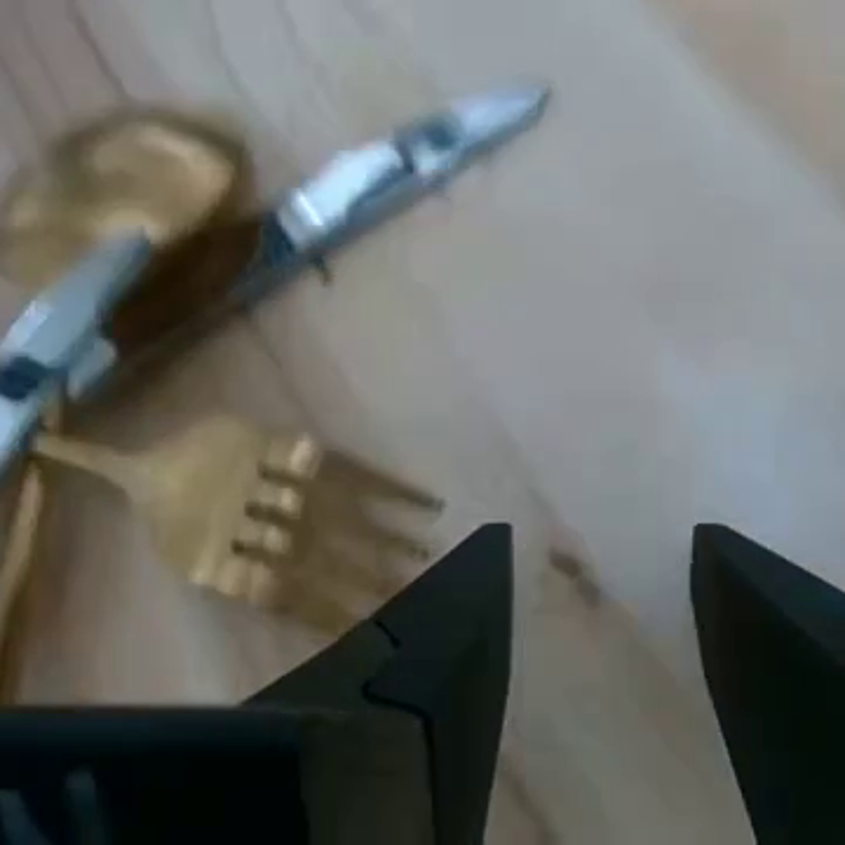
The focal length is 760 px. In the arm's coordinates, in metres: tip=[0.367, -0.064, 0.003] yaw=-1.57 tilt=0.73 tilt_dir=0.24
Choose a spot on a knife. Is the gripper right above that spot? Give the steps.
Knife: at (339, 193)
Spot straight below the gripper: (614, 560)
Error right in the image ≈ -0.050 m
Error up in the image ≈ 0.070 m
Image right, in the arm's axes = (cos(yaw), sin(yaw)) = (cos(-1.57), sin(-1.57)) = (0.001, -1.000)
Image up, in the arm's axes = (-sin(yaw), cos(yaw)) = (1.000, 0.001)
Move = error right × image right + error up × image up = -0.050 × (0.001, -1.000) + 0.070 × (1.000, 0.001) = (0.070, 0.050) m
Target = tip + move = (0.367, -0.064) + (0.070, 0.050) = (0.437, -0.014) m
Length of the move = √(0.070² + 0.050²) = 0.086 m
Lined up (within 0.02 m)? 0.086 ≥ 0.02, so no
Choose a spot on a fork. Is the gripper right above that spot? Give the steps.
Fork: at (257, 522)
Spot straight below the gripper: (614, 560)
Error right in the image ≈ -0.058 m
Error up in the image ≈ 0.007 m
Image right, in the arm's axes = (cos(yaw), sin(yaw)) = (cos(-1.57), sin(-1.57)) = (0.001, -1.000)
Image up, in the arm's axes = (-sin(yaw), cos(yaw)) = (1.000, 0.001)
Move = error right × image right + error up × image up = -0.058 × (0.001, -1.000) + 0.007 × (1.000, 0.001) = (0.007, 0.058) m
Target = tip + move = (0.367, -0.064) + (0.007, 0.058) = (0.374, -0.006) m
Length of the move = √(0.007² + 0.058²) = 0.058 m
Lined up (within 0.02 m)? 0.058 ≥ 0.02, so no
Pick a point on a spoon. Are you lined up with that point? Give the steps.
Spoon: at (116, 177)
Spot straight below the gripper: (614, 560)
Error right in the image ≈ -0.099 m
Error up in the image ≈ 0.080 m
Image right, in the arm's axes = (cos(yaw), sin(yaw)) = (cos(-1.57), sin(-1.57)) = (0.001, -1.000)
Image up, in the arm's axes = (-sin(yaw), cos(yaw)) = (1.000, 0.001)
Move = error right × image right + error up × image up = -0.099 × (0.001, -1.000) + 0.080 × (1.000, 0.001) = (0.080, 0.099) m
Target = tip + move = (0.367, -0.064) + (0.080, 0.099) = (0.447, 0.035) m
Length of the move = √(0.080² + 0.099²) = 0.127 m
Lined up (within 0.02 m)? 0.127 ≥ 0.02, so no
